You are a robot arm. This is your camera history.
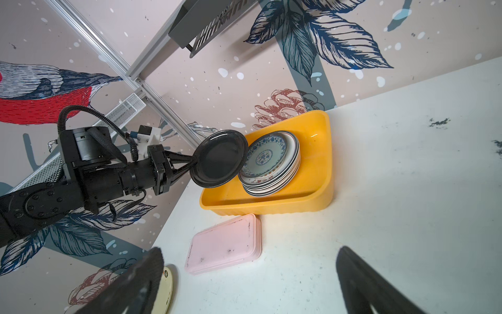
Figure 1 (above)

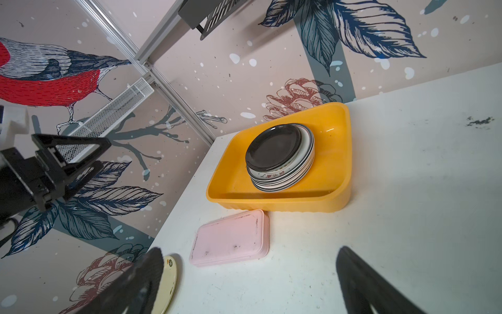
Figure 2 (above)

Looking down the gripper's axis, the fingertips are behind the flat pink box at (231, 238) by 20.2 cm.
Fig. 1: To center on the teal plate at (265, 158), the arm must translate right.
